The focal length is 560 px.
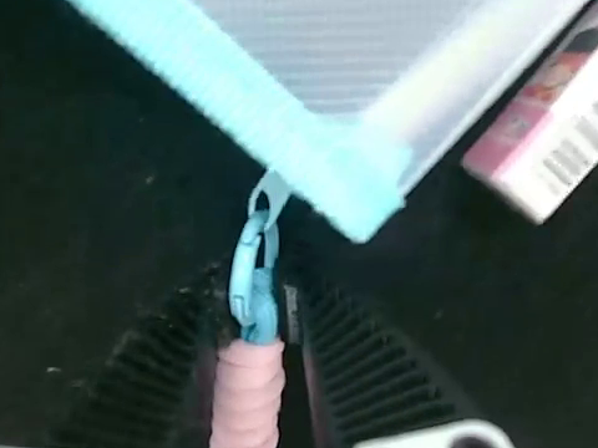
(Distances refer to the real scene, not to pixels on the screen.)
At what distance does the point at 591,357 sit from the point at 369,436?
0.10 meters

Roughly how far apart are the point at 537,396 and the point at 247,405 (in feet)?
0.26

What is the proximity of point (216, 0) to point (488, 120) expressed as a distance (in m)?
0.06

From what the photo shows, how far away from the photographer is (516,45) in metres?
0.12

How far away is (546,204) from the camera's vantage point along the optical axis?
115 millimetres

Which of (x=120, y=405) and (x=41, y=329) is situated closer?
(x=120, y=405)

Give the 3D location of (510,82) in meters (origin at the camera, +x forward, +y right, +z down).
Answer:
(0.123, 0.046, -0.031)

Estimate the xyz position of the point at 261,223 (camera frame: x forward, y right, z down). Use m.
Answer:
(0.120, -0.008, 0.000)

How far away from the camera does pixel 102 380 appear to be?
0.304 ft

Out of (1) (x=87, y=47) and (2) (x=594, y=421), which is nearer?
(1) (x=87, y=47)

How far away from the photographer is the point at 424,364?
0.10 m

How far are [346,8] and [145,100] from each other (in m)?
0.04

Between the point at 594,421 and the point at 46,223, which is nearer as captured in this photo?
the point at 46,223

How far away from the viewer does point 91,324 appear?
0.407 ft

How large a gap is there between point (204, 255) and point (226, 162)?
0.84 inches

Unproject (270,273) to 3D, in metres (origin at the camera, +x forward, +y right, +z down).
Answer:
(0.123, -0.006, 0.011)

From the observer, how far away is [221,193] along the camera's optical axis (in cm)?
12.0

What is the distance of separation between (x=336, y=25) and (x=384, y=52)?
11 mm

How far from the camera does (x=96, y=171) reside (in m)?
0.11

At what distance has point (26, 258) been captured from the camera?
4.61 inches

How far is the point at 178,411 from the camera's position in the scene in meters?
0.09
